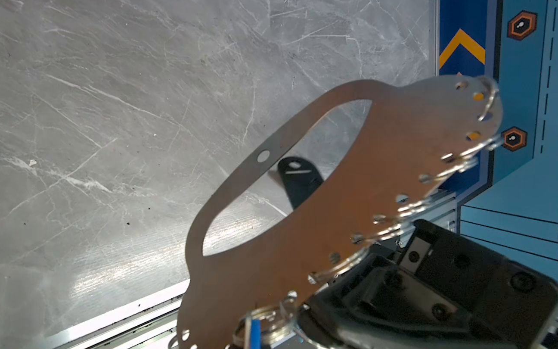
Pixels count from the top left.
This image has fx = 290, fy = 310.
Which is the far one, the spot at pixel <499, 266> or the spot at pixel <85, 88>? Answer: the spot at pixel <85, 88>
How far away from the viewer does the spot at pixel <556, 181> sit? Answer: ~60.9 cm
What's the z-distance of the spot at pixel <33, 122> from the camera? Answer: ~29.5 cm
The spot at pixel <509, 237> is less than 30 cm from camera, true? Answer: nope
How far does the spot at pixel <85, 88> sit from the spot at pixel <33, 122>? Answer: ~6.5 cm
